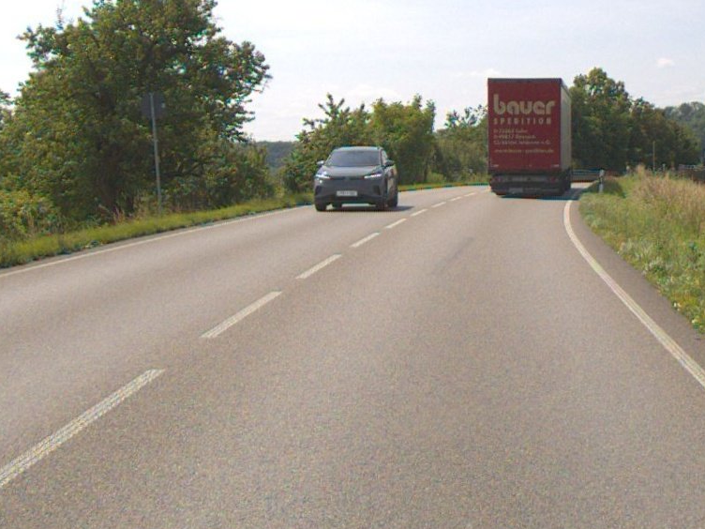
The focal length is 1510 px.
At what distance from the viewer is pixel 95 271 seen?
19427 millimetres

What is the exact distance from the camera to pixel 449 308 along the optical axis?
1476 cm

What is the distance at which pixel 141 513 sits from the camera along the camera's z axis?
21.1 feet

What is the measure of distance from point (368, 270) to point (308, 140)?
59.2 m

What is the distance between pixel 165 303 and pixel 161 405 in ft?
20.2

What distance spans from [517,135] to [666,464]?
4398 cm

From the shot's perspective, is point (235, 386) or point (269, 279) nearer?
point (235, 386)

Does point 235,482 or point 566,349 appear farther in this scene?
point 566,349

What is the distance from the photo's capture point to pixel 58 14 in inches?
1844

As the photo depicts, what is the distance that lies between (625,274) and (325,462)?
1202 cm

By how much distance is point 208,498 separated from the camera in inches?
261

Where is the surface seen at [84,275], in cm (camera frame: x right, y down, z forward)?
(-330, 12, 1904)

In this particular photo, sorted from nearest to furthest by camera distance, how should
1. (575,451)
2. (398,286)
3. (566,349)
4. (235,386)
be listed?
(575,451) → (235,386) → (566,349) → (398,286)

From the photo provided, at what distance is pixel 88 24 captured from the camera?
45933 mm

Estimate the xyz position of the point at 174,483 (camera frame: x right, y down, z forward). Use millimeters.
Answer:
(-806, 950, 7092)

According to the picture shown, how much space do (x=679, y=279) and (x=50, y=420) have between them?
369 inches

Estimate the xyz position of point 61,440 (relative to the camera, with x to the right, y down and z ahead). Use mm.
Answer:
(-1512, 870, 8124)

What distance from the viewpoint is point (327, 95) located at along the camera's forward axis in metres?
73.4

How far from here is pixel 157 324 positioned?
13.4 metres

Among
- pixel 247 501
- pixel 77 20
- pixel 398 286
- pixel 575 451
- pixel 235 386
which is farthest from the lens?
pixel 77 20

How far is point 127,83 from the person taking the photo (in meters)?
50.3

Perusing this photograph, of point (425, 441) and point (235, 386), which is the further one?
point (235, 386)

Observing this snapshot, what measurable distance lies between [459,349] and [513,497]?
5.00 meters
